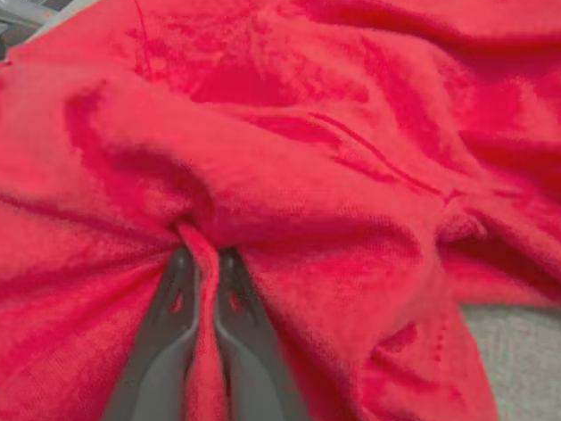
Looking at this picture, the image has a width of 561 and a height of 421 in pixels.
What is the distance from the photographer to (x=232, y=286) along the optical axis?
8.9 centimetres

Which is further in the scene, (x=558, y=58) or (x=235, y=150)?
(x=558, y=58)

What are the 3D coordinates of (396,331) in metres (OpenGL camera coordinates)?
(0.024, -0.026, -0.097)

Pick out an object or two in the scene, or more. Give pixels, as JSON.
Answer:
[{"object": "red cloth", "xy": [300, 135]}]

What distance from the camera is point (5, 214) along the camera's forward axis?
95 mm

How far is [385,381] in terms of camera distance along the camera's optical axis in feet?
0.320

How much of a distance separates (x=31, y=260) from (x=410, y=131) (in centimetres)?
11.5

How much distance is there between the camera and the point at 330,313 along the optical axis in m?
0.094

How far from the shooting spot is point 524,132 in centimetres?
16.0

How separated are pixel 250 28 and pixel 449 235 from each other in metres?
0.095

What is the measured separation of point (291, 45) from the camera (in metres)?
0.149

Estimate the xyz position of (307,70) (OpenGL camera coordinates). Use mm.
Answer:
(8, 44, -145)

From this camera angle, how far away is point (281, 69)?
14.6cm

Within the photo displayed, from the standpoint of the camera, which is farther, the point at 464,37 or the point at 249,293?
the point at 464,37

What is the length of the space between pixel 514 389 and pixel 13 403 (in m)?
0.126

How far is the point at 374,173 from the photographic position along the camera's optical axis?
4.83 inches

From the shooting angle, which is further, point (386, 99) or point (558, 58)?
point (558, 58)

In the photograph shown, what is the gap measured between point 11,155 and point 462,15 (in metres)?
0.156
